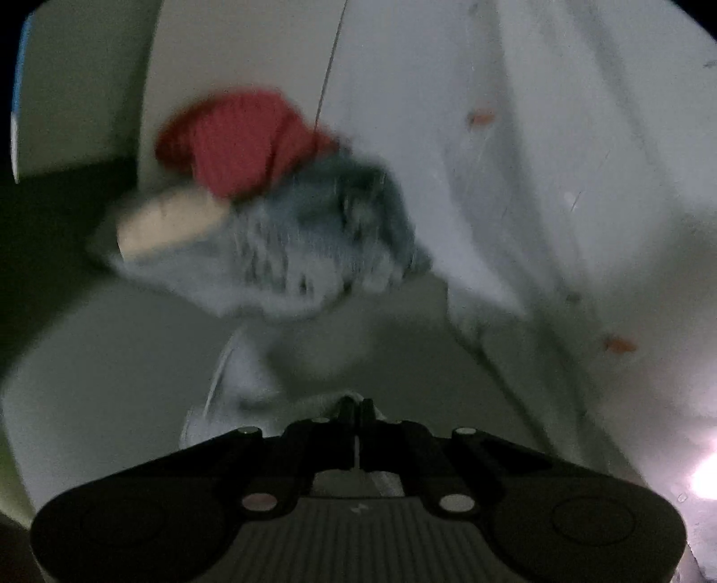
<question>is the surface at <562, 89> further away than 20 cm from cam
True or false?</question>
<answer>true</answer>
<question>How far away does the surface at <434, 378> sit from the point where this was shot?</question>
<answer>about 44.7 cm</answer>
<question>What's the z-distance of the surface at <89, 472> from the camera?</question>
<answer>about 20.4 cm</answer>
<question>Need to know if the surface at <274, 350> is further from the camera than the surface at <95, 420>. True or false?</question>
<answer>true</answer>
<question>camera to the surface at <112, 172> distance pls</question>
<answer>about 38.6 cm</answer>
